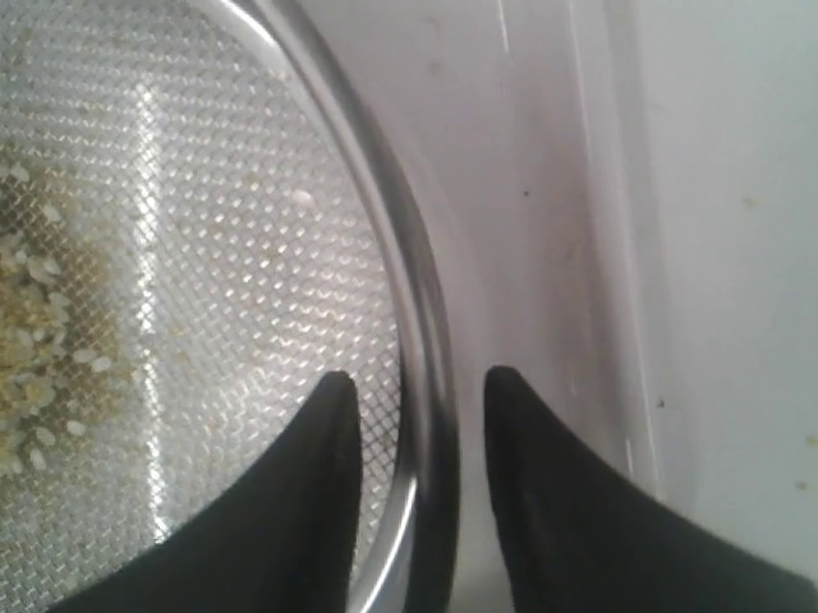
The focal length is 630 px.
The sieve at column 202, row 175 lies ahead of the gripper tips, along the gripper axis, by 1.3 inches.
In image space, the end effector points at the sieve at column 202, row 175 after moving up.
For alignment with the sieve at column 202, row 175, the direction of travel is left.
